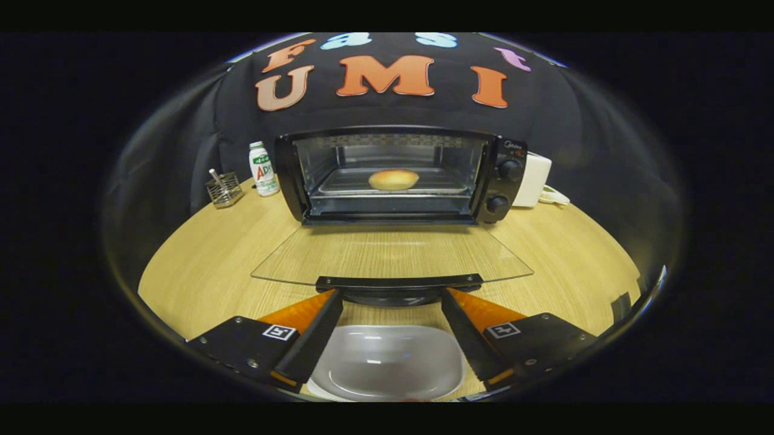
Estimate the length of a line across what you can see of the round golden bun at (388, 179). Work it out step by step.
Real span: about 7.5 cm
Opposite edges: (369, 179), (418, 179)
Apparent span = 418 - 369 = 49 px
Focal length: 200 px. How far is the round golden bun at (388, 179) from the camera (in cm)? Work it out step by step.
Depth = focal length * real span / apparent span = 200 * 7.5 / 49 = 30.6 cm
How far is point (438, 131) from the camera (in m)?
0.224
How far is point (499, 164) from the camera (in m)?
0.236
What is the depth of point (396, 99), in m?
0.600
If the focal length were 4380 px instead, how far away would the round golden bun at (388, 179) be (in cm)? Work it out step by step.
Depth = focal length * real span / apparent span = 4380 * 7.5 / 49 = 670.4 cm
